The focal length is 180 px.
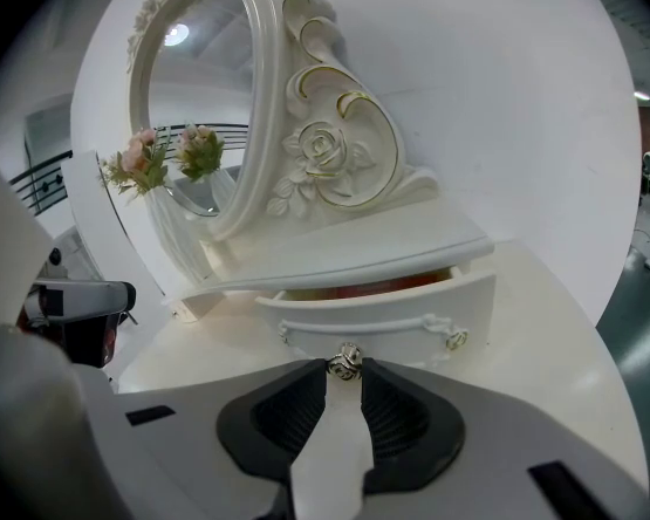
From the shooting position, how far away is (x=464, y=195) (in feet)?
0.602

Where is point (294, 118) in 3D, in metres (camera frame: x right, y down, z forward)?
(-0.042, -0.180, 0.195)

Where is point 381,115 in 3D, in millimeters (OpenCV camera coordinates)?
(56, -156, 155)

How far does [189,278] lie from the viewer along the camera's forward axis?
32.4 centimetres

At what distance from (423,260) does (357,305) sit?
1.92 inches

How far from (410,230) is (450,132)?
15.0cm

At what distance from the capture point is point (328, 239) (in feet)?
0.683

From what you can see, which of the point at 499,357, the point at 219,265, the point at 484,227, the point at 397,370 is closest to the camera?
the point at 397,370

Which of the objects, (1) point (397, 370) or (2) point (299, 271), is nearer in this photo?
(1) point (397, 370)

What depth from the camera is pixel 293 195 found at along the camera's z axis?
0.253 metres

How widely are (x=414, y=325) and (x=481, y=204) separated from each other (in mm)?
212

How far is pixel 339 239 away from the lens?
191 millimetres

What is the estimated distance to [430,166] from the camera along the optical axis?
18.5cm

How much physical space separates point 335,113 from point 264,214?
188 millimetres

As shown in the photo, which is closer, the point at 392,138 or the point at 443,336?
the point at 443,336

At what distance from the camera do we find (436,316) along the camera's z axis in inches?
3.44

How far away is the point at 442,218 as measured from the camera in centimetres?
13.6
